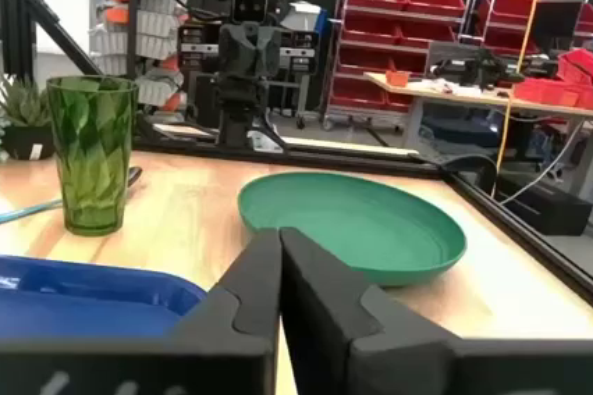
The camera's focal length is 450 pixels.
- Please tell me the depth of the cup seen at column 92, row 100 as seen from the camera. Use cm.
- 42.3 centimeters
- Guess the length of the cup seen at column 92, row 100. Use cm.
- 16.9 centimeters
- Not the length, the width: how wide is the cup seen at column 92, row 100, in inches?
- 2.8 inches
